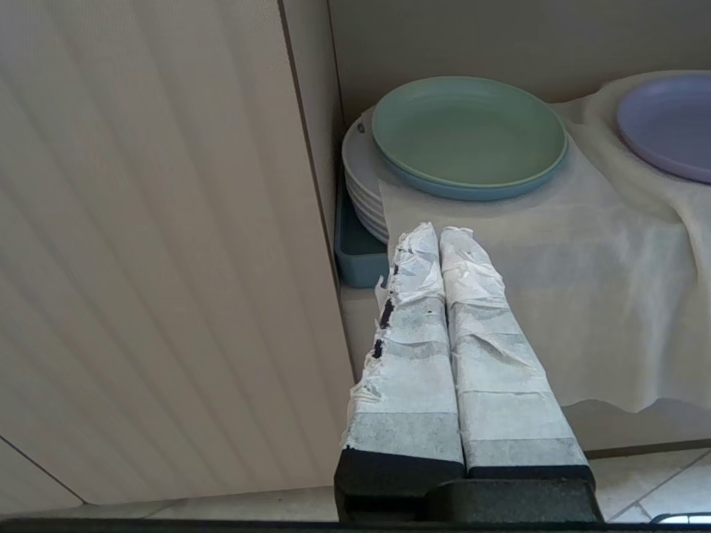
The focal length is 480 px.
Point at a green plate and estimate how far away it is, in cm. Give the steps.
Pixel: (467, 132)
Endpoints: (371, 128), (567, 137)
Span in the image = sqrt((567 - 371)**2 + (137 - 128)**2) = 196 px
Actual span ~ 19.7 cm
Depth = focal length * actual span / span in the image = 480 * 19.7 / 196 = 48.2 cm
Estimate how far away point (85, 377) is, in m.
0.439
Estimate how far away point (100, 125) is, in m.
0.291
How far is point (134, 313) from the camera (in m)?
0.394
